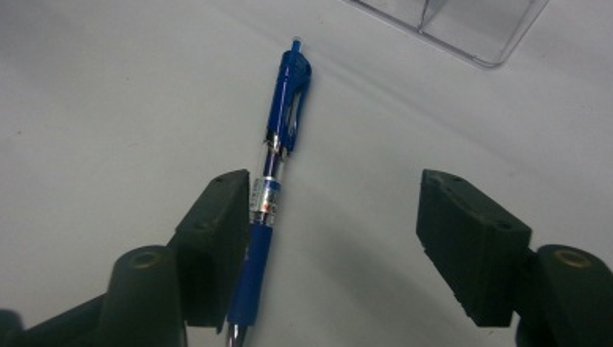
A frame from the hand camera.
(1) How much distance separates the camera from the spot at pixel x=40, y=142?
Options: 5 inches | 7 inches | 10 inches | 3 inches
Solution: 7 inches
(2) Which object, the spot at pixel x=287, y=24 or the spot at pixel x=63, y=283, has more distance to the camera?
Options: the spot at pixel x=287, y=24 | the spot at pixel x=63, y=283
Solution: the spot at pixel x=287, y=24
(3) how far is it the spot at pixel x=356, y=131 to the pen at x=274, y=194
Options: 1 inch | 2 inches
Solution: 2 inches
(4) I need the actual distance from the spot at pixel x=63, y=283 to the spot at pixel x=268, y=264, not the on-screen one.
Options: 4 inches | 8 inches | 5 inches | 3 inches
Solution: 4 inches
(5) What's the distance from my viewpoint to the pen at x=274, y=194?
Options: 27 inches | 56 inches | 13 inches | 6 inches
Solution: 6 inches
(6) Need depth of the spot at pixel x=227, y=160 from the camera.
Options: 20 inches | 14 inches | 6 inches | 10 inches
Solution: 6 inches
